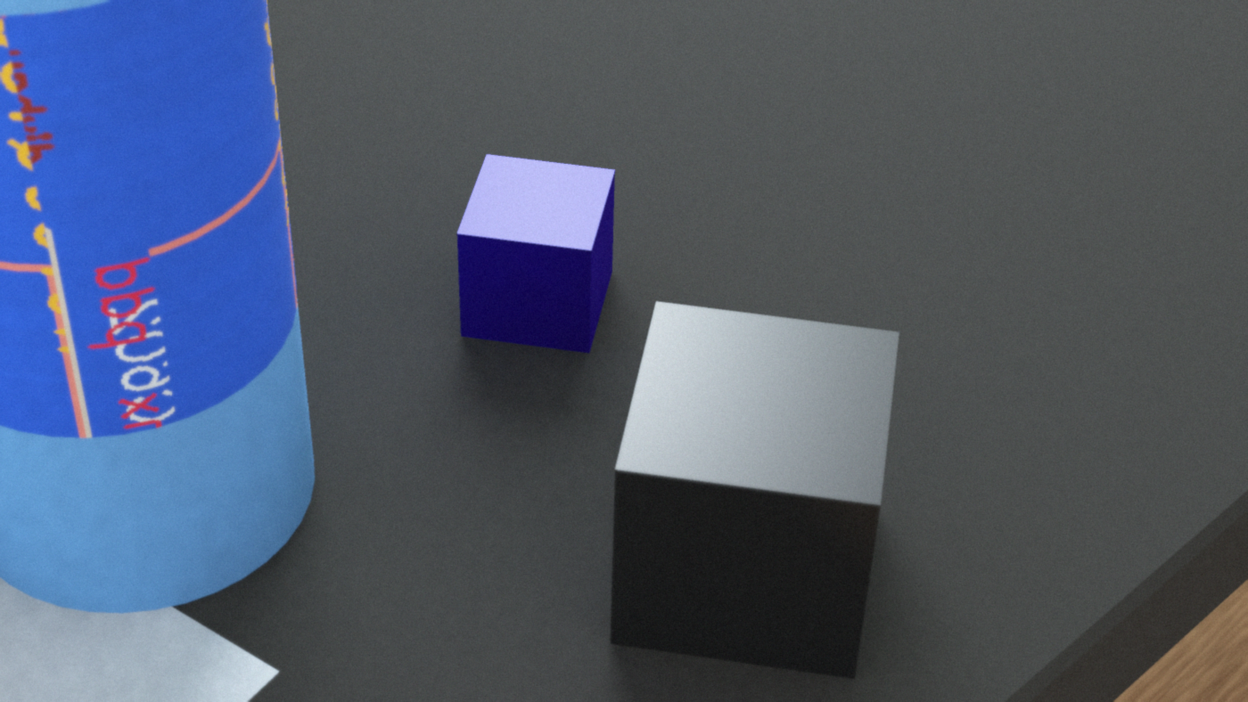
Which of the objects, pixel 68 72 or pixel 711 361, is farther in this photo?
pixel 711 361

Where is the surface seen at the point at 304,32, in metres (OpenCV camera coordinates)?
(-0.072, -0.072, 0.479)

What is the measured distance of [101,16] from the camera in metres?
0.275

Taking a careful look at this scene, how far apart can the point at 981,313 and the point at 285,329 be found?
0.143m

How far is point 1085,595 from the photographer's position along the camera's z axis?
0.356 metres

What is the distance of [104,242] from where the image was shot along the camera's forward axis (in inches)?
11.72

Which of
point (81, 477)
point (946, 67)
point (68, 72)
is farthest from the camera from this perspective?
point (946, 67)

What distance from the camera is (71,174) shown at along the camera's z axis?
0.289 m

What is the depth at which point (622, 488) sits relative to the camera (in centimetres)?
32.1

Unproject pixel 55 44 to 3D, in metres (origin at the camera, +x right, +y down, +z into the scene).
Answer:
(-0.074, -0.040, 0.275)

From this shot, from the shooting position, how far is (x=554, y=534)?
14.30 inches

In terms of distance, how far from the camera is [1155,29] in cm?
48.8

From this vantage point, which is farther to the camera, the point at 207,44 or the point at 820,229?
the point at 820,229

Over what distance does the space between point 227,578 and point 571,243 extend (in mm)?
87

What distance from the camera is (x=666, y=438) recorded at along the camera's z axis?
32.4cm

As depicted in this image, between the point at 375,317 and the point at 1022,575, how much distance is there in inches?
5.19

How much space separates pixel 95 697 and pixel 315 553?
0.146ft
